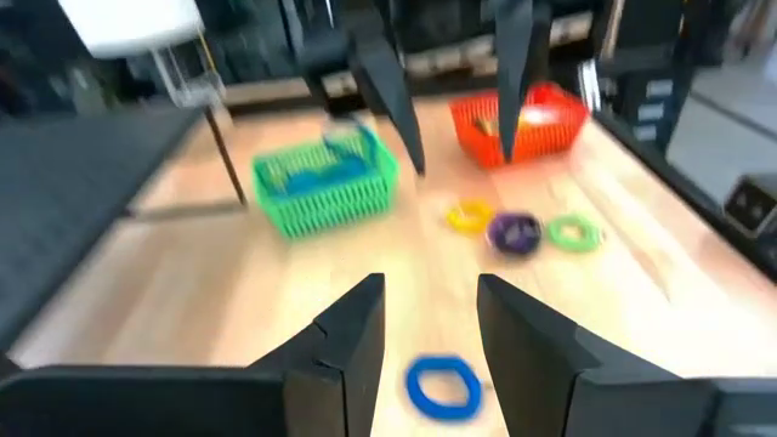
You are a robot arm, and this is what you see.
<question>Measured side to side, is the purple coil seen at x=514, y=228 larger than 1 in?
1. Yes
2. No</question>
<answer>1.</answer>
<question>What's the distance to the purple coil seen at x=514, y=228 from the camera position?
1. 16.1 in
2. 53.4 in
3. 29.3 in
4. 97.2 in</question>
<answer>1.</answer>
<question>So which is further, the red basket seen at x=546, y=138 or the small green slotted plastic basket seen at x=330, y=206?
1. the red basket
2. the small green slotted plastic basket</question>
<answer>1.</answer>
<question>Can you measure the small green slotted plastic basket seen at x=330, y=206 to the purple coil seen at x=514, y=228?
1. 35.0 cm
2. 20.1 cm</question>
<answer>2.</answer>
